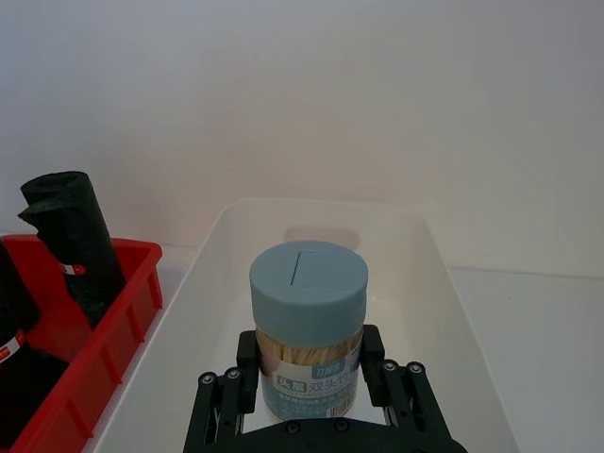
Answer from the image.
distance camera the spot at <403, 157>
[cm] About 40.0 centimetres from the camera.
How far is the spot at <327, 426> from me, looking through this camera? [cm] The depth is 10.8 centimetres.
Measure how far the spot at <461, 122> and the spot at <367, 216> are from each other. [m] Just about 0.134 metres.
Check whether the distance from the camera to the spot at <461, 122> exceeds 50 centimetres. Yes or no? No
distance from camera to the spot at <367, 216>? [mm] Depth: 369 millimetres.
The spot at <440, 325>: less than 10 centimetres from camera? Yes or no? No
